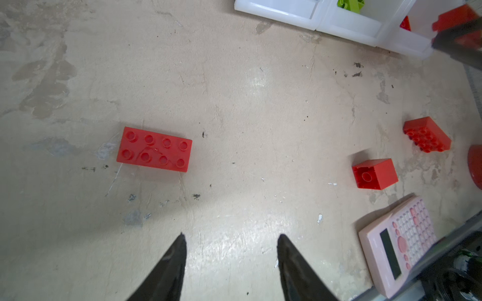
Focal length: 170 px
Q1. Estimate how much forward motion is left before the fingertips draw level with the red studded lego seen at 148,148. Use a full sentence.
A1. The forward distance from the fingertips along the approach axis to the red studded lego seen at 148,148 is 82 millimeters.

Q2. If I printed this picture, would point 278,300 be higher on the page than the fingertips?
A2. No.

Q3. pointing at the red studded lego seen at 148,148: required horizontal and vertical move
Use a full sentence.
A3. To point right at the red studded lego seen at 148,148, I need to shift 78 millimeters to the left and 13 millimeters up.

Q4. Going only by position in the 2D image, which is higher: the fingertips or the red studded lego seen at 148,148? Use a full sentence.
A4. The red studded lego seen at 148,148 is higher in the 2D image.

